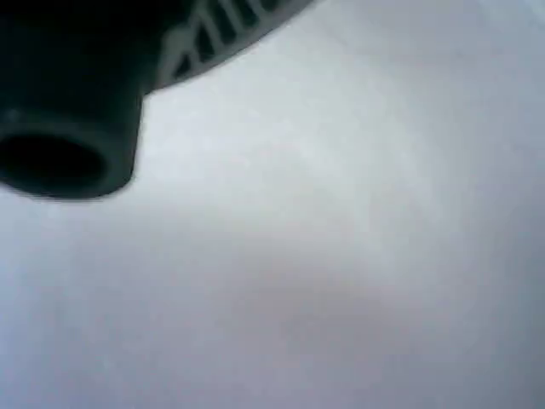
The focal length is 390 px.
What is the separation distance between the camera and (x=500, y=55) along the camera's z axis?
5.25 inches

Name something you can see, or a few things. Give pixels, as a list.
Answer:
- black sleeve (60, 163)
